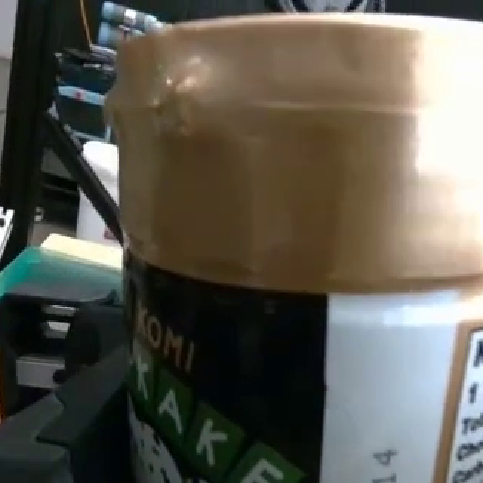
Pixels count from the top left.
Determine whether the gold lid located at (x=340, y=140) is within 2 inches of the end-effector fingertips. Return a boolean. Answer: false
